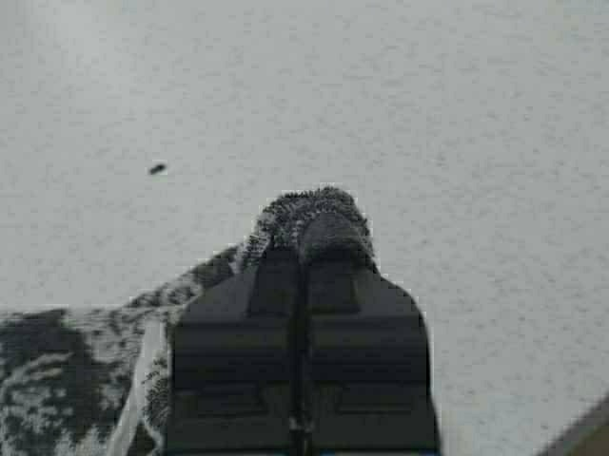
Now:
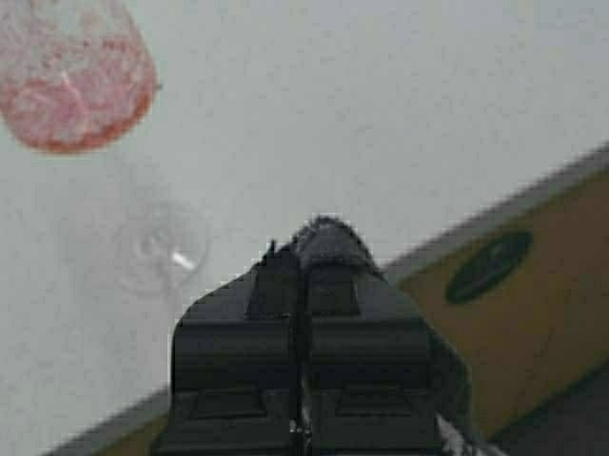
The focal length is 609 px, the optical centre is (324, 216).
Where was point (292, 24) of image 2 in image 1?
[384, 17]
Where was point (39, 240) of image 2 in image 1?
out of view
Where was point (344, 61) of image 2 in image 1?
[484, 53]
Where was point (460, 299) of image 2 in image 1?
out of view
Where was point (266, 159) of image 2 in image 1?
[397, 234]
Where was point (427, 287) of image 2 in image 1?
out of view
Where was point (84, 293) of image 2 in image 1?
out of view
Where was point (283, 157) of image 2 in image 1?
[425, 226]
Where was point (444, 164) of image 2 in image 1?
out of view
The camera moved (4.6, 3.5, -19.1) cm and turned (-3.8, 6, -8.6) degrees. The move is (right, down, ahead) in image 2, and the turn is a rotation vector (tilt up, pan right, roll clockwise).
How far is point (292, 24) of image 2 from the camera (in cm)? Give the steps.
Match in image 1: (384, 17)
Lens distortion: small
Without the rotation = (384, 17) rotated by (3.8, -6, 8.6) degrees = (353, -20)
Parallax in x = 353 − 292 = 61 px
Pixels from centre = 353 − 324 = 29 px
Depth = (focal length × move right − pixels from centre × move ahead) ÷ parallax = (609 × 4.6 − 29 × (-19.1)) ÷ 61 = (2801.4 − (-553.9)) ÷ 61 = 3355.3 ÷ 61 = 55.0 cm
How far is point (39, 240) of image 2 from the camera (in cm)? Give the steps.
Match in image 1: out of view, so can't triangulate
Estimated depth ≈ 42.3 cm
